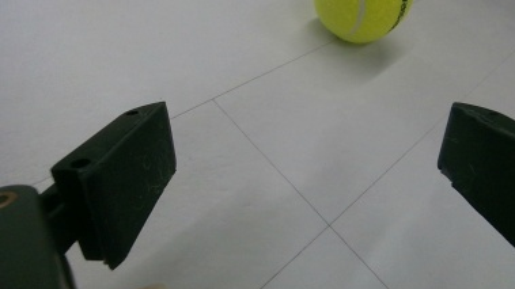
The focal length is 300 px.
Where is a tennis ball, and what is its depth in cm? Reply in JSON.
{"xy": [363, 4], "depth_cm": 17.3}
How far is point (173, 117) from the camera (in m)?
0.15
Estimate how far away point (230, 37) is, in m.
0.20
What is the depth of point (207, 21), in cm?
20.5
